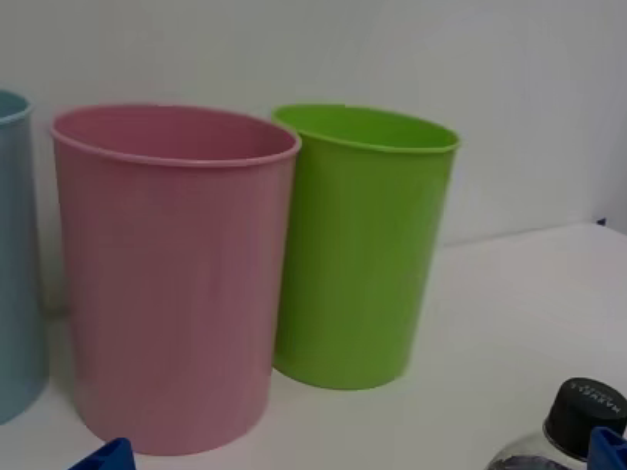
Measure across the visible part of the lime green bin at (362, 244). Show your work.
True span ≈ 26.6 cm
Opposite edges: (365, 108), (365, 389)
Span in pixels = 389 - 108 = 281 px
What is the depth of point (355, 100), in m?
0.69
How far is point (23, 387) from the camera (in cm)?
45.6
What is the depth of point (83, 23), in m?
0.51
